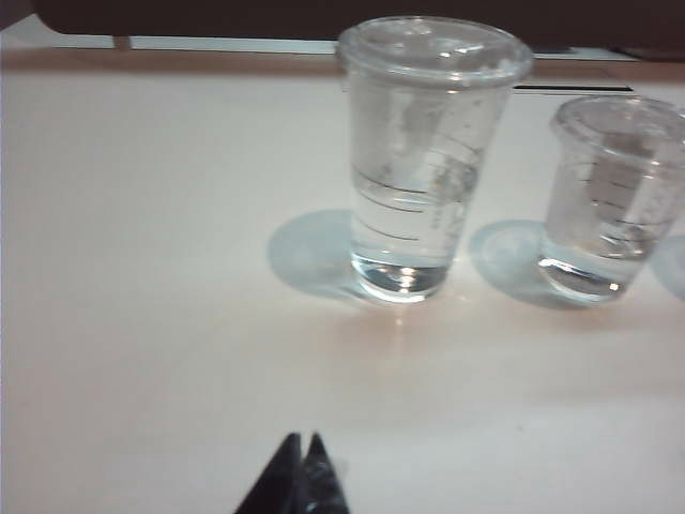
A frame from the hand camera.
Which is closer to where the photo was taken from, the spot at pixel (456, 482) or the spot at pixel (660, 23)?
The spot at pixel (456, 482).
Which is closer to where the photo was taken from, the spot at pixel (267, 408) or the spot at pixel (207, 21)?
The spot at pixel (267, 408).
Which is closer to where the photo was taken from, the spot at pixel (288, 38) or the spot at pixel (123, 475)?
The spot at pixel (123, 475).
